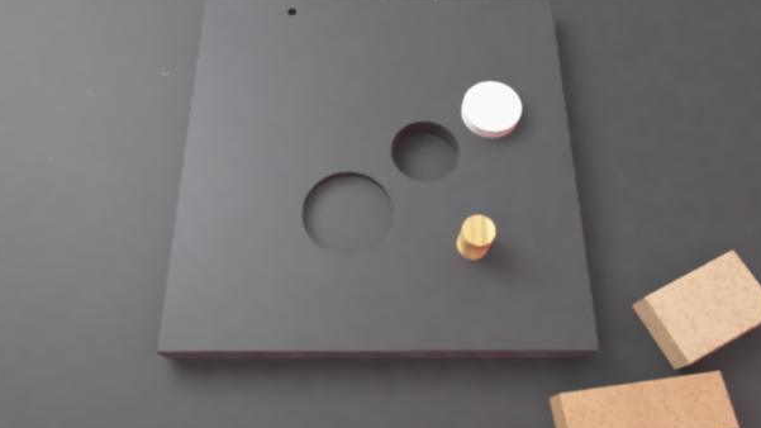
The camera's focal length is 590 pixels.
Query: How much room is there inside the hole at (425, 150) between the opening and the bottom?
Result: 1.2cm
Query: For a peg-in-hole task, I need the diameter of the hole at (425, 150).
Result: 3.5cm
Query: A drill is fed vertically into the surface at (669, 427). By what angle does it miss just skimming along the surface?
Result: 90°
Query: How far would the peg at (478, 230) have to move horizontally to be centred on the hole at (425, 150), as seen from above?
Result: 5.6cm
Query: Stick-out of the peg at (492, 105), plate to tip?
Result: 0.7cm
